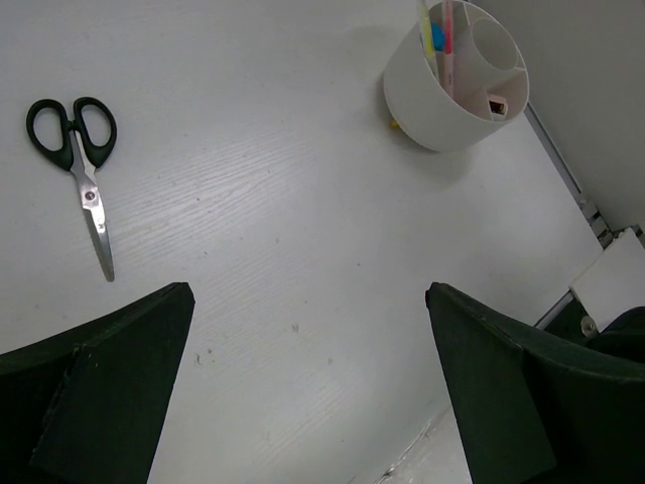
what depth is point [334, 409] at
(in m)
Approx. 0.360 m.
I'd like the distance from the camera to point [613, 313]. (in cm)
Approx. 54.4 cm.
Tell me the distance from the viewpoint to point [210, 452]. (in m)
Approx. 0.312 m.
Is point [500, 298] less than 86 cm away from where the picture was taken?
Yes.
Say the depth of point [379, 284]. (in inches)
Approx. 16.2 in.
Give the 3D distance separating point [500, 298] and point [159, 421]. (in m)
Approx. 0.438 m.
